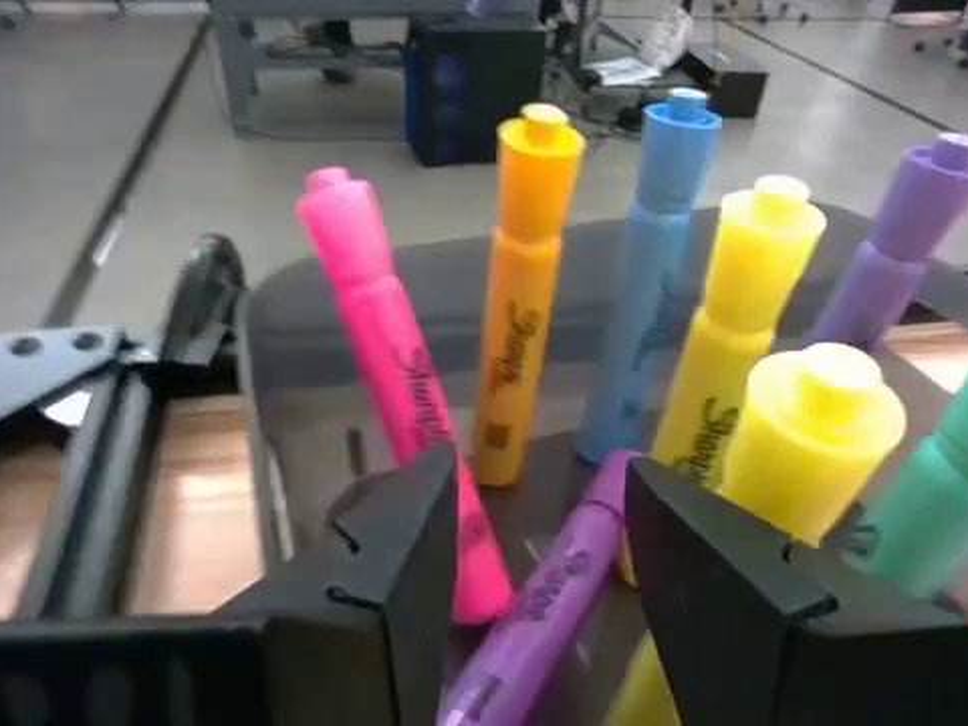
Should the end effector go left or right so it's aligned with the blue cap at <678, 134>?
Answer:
right
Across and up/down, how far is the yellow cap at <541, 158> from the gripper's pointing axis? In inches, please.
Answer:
right by 0.1 in / up by 2.0 in
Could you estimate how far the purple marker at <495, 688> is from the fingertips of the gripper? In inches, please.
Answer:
about 2.4 in
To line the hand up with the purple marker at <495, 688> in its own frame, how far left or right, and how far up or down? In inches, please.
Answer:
left by 0.3 in / down by 2.4 in
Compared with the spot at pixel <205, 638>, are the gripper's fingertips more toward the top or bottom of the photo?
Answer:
top
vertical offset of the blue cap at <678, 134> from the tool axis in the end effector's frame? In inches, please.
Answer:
up by 2.2 in
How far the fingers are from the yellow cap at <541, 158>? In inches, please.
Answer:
about 2.9 in
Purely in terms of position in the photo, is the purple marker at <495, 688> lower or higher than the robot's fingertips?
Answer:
lower
